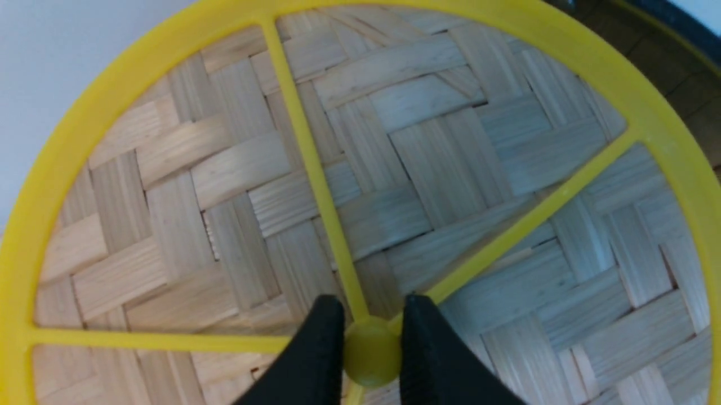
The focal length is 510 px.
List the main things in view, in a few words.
Woven round lid, knob, gripper fingers
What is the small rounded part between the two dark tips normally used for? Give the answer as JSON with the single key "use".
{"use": "gripping and lifting a lid"}
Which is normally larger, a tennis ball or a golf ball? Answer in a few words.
A tennis ball
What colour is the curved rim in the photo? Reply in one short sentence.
The curved rim is yellow.
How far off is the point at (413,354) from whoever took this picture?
9.8 centimeters
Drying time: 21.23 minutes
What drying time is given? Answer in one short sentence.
The drying time is 21.23 minutes.
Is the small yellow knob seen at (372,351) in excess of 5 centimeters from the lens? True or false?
True
